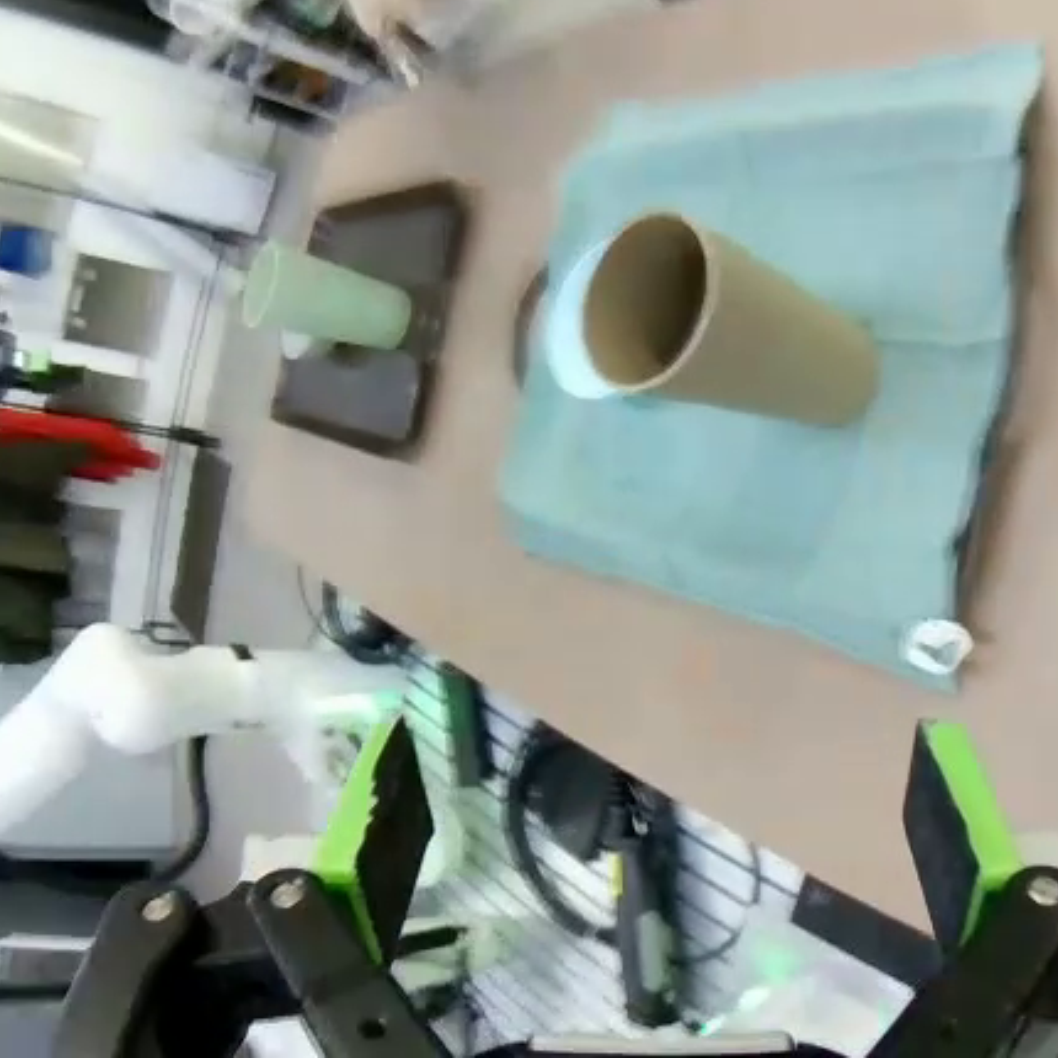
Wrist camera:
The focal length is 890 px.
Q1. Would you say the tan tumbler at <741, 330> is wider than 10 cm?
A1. No.

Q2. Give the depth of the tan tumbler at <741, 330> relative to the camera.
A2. 0.388 m.

